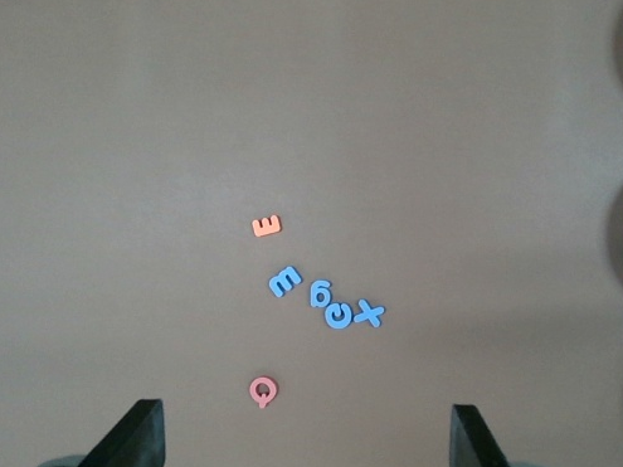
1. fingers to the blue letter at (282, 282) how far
My estimate: 437mm.
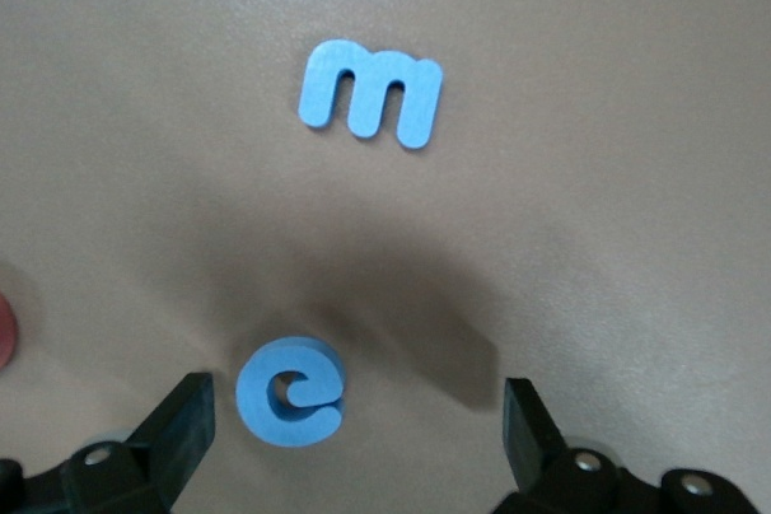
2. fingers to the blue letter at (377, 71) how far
My estimate: 106mm.
